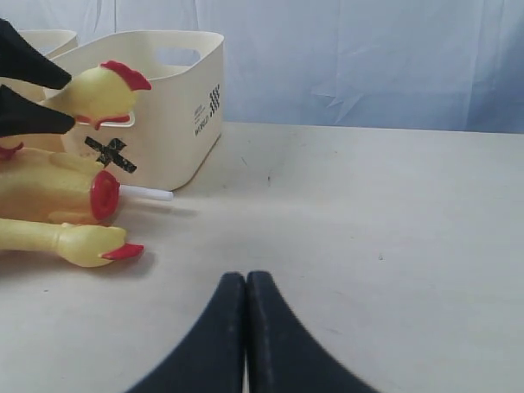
How far is the chicken located at (x=100, y=95) displaced sideways from the gripper fingers? Use cm. Format: JSON Positive means right.

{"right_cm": -12.2}

How much more forward travel do the fingers need to be level with the chicken located at (x=100, y=95)? Use cm. Format: JSON

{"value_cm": 27.7}

From what the wrist cam shows, up or down to be dead-on the chicken located at (x=100, y=95)? Format: JSON

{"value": "up"}

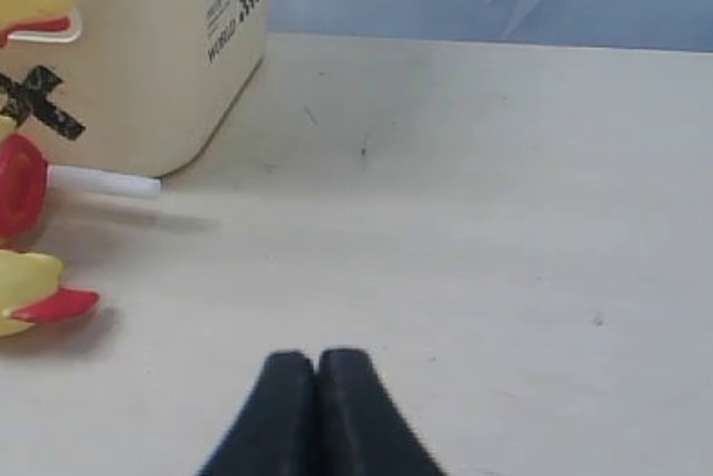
How far is the thin white stick displaced sideways from the gripper fingers? Use cm. Format: JSON Count right as positive.

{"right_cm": -13.5}

How much more forward travel do the fingers need to be level with the thin white stick? Use cm. Format: JSON

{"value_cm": 37.2}

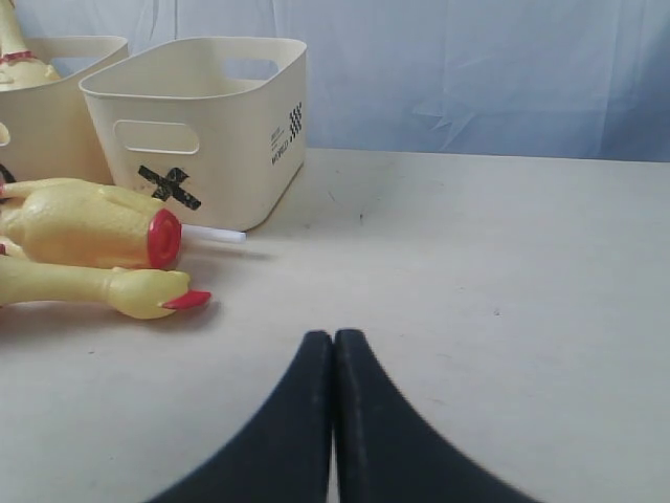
How far is the chicken located at (x=144, y=293) displaced sideways from the gripper fingers? Use cm. Format: JSON Positive means right.

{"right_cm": -13.7}

How much more forward travel do the fingers need to be level with the chicken located at (x=144, y=293)? Use cm. Format: JSON

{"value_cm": 24.5}

